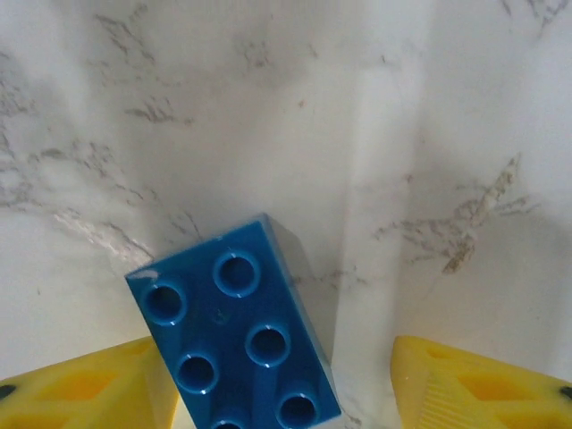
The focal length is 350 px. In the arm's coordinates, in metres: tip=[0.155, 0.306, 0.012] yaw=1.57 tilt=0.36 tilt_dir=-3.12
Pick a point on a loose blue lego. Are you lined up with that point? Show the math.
Loose blue lego: pixel (236, 344)
Where the gripper would land: (288, 353)
Error right in the picture ≈ -0.011 m
Error up in the picture ≈ 0.011 m
Picture right, in the arm's axes = (cos(yaw), sin(yaw)) = (cos(1.57), sin(1.57)) = (0.001, 1.000)
Picture up, in the arm's axes = (-sin(yaw), cos(yaw)) = (-1.000, 0.001)
Move = error right × picture right + error up × picture up = -0.011 × (0.001, 1.000) + 0.011 × (-1.000, 0.001) = (-0.011, -0.011) m
New position = tip + move = (0.155, 0.306) + (-0.011, -0.011) = (0.144, 0.295) m
Distance to move = √((-0.011)² + (-0.011)²) = 0.016 m
Lined up (within 0.02 m)? 0.016 < 0.02, so yes
